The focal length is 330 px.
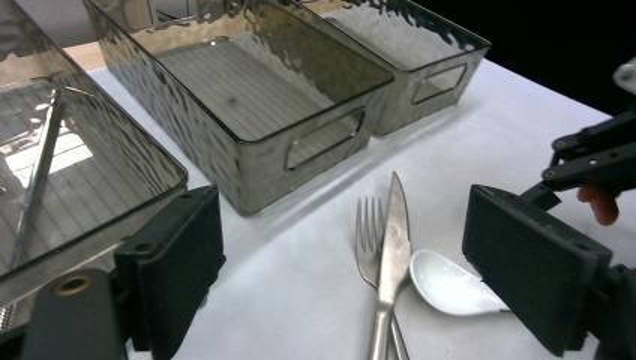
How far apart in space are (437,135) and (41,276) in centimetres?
34.1

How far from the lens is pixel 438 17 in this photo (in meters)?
0.396

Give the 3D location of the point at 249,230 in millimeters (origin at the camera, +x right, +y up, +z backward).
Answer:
(-50, -37, -239)

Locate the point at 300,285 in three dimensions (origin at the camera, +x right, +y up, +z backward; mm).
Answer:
(-12, -70, -217)

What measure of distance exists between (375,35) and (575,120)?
0.291 meters

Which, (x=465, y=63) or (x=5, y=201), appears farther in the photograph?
(x=465, y=63)

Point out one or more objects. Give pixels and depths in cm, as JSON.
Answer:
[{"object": "knife", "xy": [390, 240], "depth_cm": 23.7}, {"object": "spoon", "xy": [450, 285], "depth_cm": 23.0}, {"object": "fork", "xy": [366, 231], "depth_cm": 25.3}]

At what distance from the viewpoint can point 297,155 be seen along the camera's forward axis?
0.294 meters

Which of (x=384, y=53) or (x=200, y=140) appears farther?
(x=384, y=53)

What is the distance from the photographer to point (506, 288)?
0.265 ft

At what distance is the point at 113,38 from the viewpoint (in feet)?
0.931

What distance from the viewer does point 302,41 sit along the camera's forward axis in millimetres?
330

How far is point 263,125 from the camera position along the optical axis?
317 mm

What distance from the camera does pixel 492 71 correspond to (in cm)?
49.0

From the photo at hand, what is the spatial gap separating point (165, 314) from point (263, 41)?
1.199ft

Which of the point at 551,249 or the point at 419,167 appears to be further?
the point at 419,167

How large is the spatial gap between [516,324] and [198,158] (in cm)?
25.9

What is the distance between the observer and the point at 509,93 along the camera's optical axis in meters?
0.449
